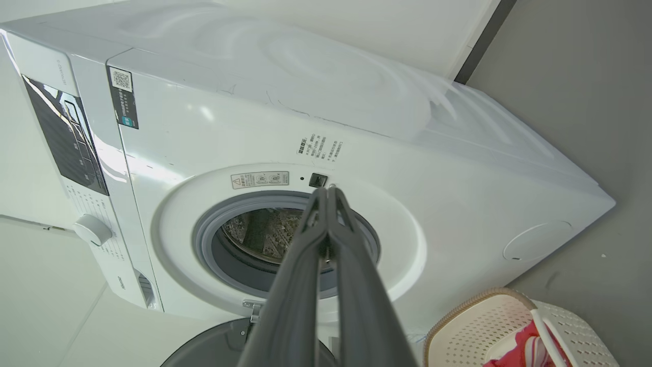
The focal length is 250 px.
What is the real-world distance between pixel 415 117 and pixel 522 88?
45.7cm

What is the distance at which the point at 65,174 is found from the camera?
34.6 cm

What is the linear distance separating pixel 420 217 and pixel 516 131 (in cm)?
32.4

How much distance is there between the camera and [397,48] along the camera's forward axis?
780 millimetres

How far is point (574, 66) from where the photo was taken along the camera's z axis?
50.1 centimetres

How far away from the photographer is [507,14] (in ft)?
2.322

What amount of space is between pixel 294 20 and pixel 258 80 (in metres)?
0.535

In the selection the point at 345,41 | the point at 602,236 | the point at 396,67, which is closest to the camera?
the point at 602,236

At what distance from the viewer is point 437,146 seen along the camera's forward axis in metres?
0.318

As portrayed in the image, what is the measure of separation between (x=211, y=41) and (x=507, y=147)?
483mm

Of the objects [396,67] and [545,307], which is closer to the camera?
[545,307]

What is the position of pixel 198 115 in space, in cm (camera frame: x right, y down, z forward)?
(-13.7, -7.0, 27.4)

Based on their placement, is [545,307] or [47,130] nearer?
[47,130]

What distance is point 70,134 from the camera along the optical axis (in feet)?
0.982

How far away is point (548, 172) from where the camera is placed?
0.375 metres

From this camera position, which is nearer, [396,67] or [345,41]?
[396,67]

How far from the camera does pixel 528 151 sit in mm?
429

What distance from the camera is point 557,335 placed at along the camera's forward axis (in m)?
0.320

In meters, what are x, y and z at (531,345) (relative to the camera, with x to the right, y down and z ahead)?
(0.347, 0.279, 0.402)

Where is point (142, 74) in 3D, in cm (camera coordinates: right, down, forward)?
(-18.2, -10.5, 24.7)

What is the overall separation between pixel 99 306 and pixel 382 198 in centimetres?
136.4

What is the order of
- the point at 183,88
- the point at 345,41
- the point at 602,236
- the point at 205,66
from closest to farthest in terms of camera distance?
1. the point at 183,88
2. the point at 205,66
3. the point at 602,236
4. the point at 345,41

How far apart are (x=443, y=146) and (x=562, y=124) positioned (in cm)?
39.7
